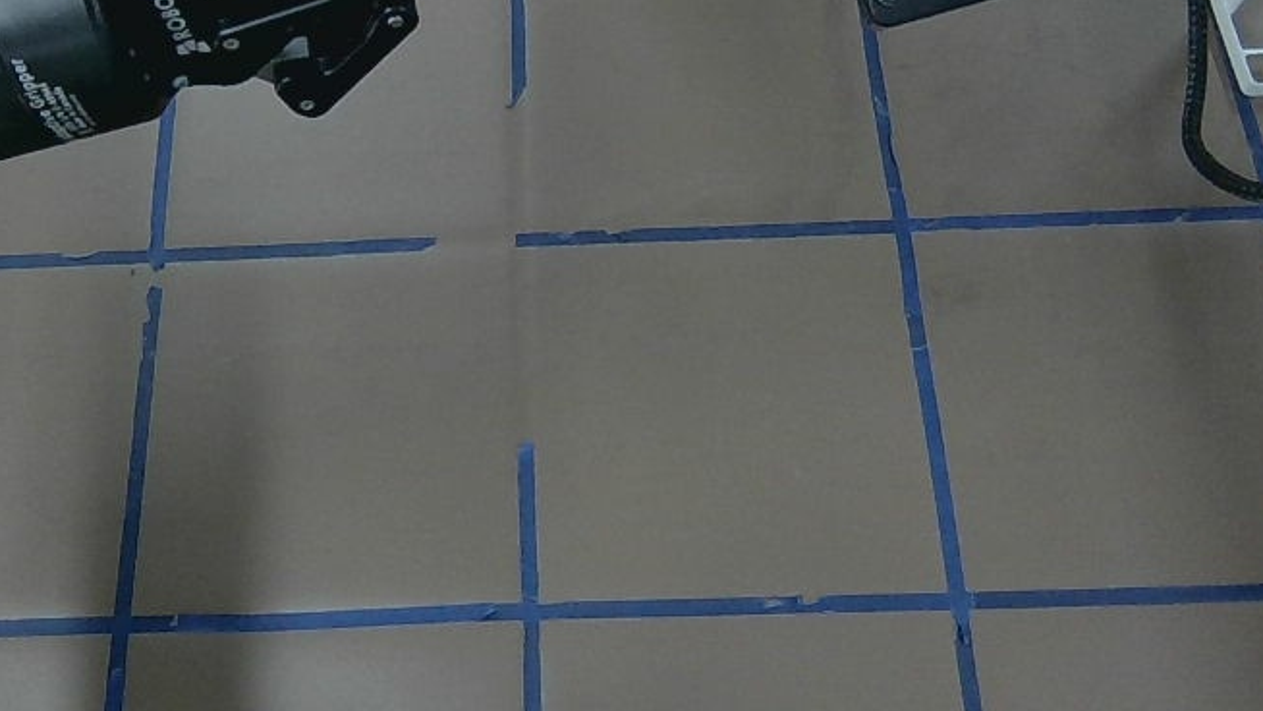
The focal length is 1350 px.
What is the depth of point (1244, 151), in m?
0.880
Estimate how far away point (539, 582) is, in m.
0.793
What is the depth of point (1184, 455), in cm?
80.2
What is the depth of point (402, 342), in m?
0.861
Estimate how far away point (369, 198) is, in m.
0.905
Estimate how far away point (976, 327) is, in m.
0.842
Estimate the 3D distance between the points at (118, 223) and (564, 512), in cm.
35.6
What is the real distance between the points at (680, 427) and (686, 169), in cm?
18.0
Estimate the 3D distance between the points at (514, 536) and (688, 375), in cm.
14.6
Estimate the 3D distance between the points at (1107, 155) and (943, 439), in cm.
23.0
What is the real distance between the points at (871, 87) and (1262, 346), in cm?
28.8
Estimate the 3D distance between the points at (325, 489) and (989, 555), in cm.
39.4
